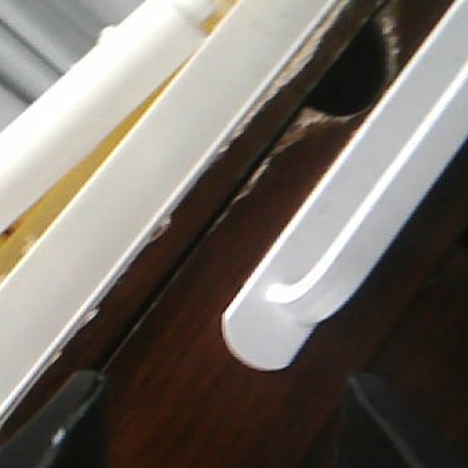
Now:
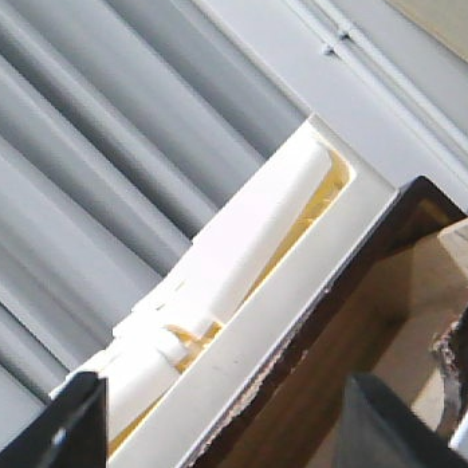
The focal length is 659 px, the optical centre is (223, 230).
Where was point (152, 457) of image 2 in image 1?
[174, 144]
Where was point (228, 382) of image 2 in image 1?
[274, 44]
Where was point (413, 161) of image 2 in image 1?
out of view
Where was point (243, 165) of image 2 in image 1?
out of view
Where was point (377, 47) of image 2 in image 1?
out of view
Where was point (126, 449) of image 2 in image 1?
[138, 134]
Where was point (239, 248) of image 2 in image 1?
out of view
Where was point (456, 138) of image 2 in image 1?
out of view
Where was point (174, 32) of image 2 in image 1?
out of view
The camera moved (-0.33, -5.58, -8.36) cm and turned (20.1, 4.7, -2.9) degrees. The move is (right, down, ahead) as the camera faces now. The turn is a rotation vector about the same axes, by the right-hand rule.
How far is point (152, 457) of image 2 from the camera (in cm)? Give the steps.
Same point in image 1: (174, 144)
Lens distortion: small
Without the rotation = (174, 144) rotated by (-20.1, -4.7, 2.9) degrees = (116, 375)
Parallax in y = 375 - 457 = -82 px
Pixels from centre = 375 - 230 = 145 px
Depth = (focal length * move down - pixels from centre * move ahead) / parallax = (659 * (-5.58) - 145 * (-8.36)) / (-82) = (-3677.22 - (-1212.2)) / (-82) = -2465.02 / (-82) = 30.1 cm
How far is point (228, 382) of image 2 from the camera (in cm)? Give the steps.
Same point in image 1: (274, 44)
Lens distortion: small
Without the rotation = (274, 44) rotated by (-20.1, -4.7, 2.9) degrees = (222, 282)
Parallax in y = 282 - 382 = -100 px
Pixels from centre = 282 - 230 = 52 px
Depth = (focal length * move down - pixels from centre * move ahead) / parallax = (659 * (-5.58) - 52 * (-8.36)) / (-100) = (-3677.22 - (-434.72)) / (-100) = -3242.5 / (-100) = 32.4 cm
